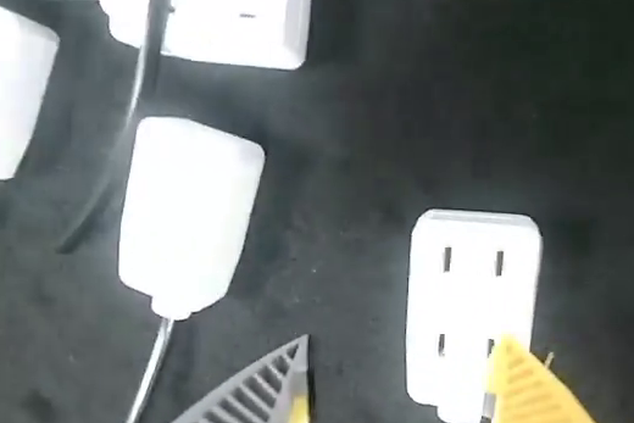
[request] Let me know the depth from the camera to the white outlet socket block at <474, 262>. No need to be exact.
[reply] 13cm
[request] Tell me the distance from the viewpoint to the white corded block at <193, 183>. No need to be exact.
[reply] 15cm
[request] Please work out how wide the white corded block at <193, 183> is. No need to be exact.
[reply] 3cm
